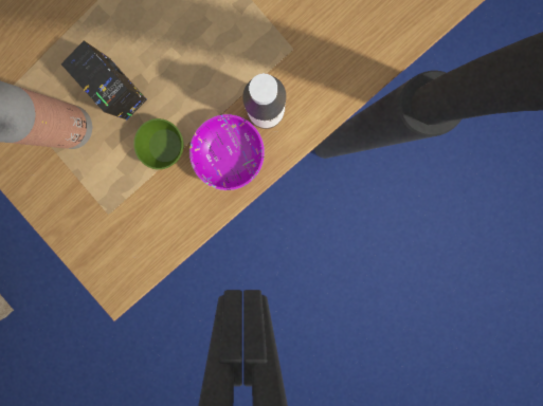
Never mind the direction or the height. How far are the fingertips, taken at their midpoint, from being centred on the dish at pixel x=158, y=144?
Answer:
roughly 0.18 m
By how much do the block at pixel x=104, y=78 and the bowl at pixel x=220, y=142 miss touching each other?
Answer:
roughly 0.10 m
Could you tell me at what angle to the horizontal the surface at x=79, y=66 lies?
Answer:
roughly 0 degrees
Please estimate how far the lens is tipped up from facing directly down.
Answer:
roughly 6 degrees
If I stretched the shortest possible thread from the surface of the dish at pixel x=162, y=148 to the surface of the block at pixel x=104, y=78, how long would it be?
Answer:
roughly 0.03 m
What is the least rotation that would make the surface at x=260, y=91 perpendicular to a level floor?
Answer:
roughly 90 degrees
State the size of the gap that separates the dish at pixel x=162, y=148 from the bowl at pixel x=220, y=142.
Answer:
roughly 0.01 m
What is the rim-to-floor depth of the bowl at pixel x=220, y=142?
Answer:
roughly 0.03 m
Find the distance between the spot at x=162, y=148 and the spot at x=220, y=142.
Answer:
roughly 0.09 m
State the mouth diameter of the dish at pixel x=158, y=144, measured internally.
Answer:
roughly 0.07 m
